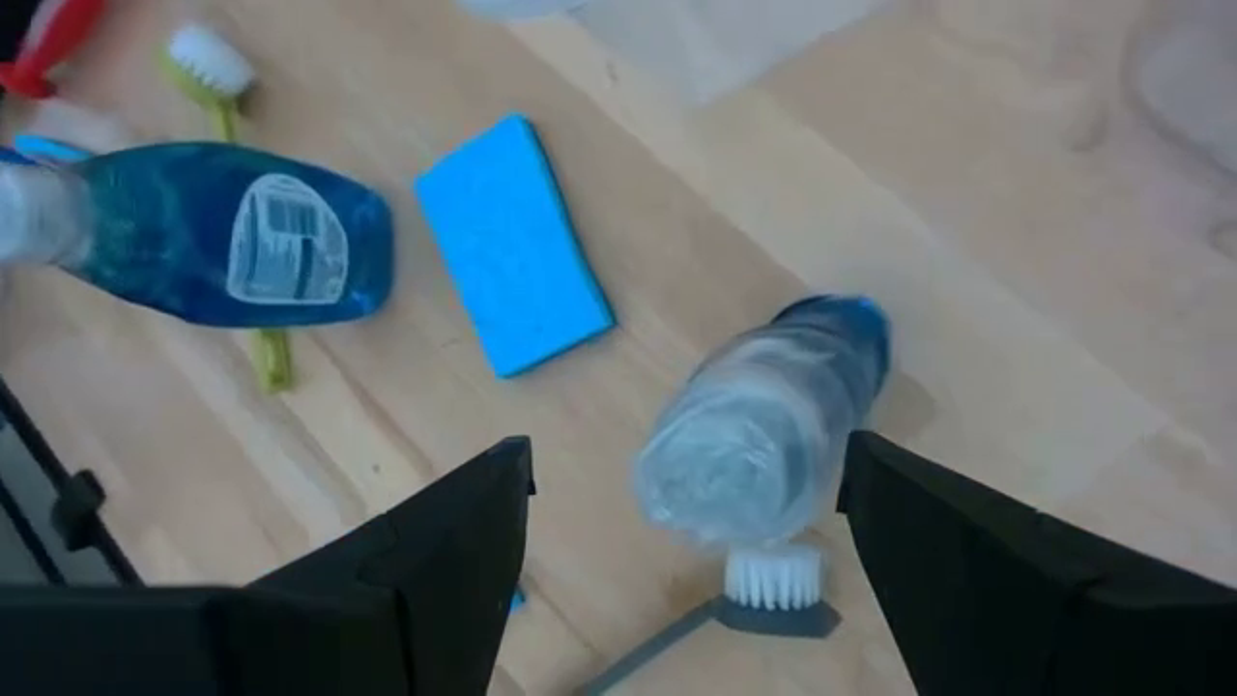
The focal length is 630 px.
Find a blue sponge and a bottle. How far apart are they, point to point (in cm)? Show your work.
Blue sponge: pixel (488, 192), depth ≈ 28.0 cm
Bottle: pixel (221, 232), depth ≈ 23.6 cm
Offset in the image plane ≈ 9.6 cm
Depth offset = 28.0 − 23.6 = 4.4 cm
Total distance = √(offset in the image plane² + depth offset²) = √(9.6² + 4.4²) = 10.6 cm
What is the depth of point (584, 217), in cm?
28.0
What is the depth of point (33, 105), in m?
0.42
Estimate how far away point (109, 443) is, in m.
0.41
